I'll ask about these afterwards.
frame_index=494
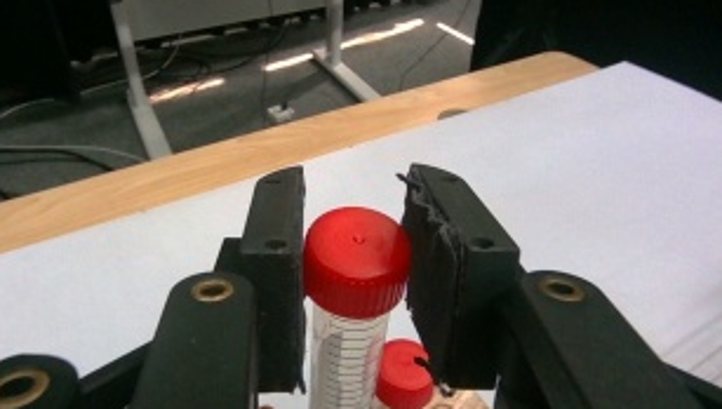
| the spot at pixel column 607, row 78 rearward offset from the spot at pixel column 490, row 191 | 17.5 cm. |
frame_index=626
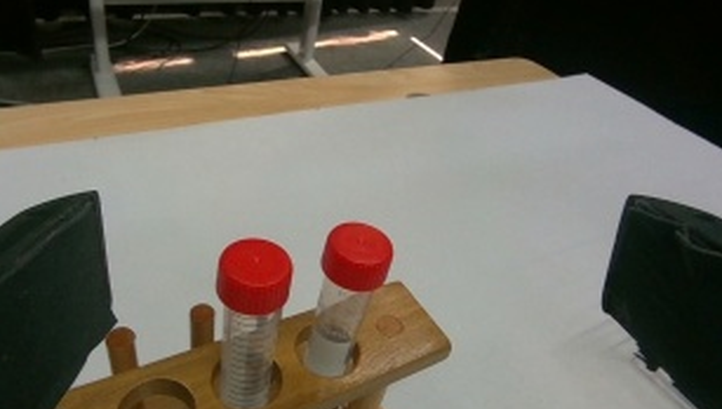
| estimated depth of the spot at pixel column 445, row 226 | 38.5 cm. |
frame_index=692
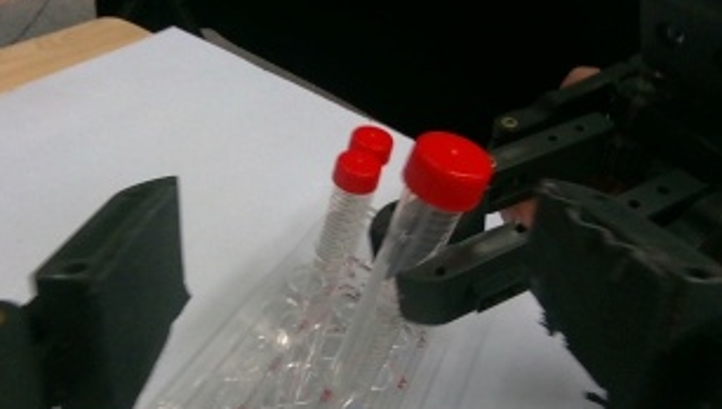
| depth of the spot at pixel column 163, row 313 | 8.8 cm. |
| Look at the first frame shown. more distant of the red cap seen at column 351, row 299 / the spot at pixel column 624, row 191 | The spot at pixel column 624, row 191. |
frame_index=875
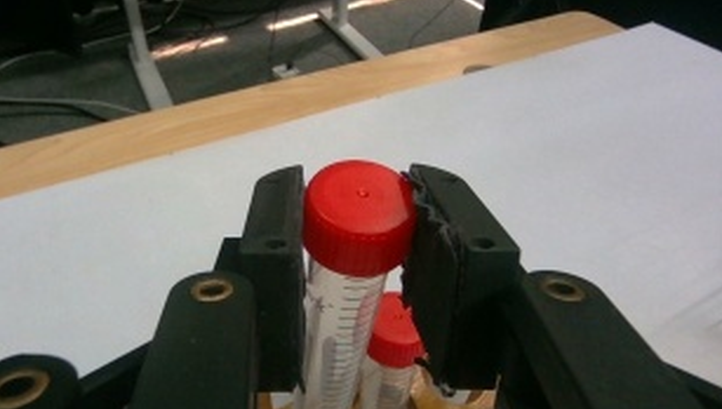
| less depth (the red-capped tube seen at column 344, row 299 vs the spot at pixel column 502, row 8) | The red-capped tube seen at column 344, row 299. |
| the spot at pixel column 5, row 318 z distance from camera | 28.1 cm. |
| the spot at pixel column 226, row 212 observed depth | 36.0 cm. |
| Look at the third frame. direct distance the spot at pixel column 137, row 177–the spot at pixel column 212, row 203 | 6.1 cm. |
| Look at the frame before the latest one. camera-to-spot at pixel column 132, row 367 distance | 7.7 cm. |
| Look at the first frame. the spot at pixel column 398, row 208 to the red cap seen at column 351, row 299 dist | 34.0 cm. |
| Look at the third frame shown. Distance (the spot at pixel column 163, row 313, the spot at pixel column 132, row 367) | 1.2 cm. |
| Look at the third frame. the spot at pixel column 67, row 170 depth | 35.0 cm. |
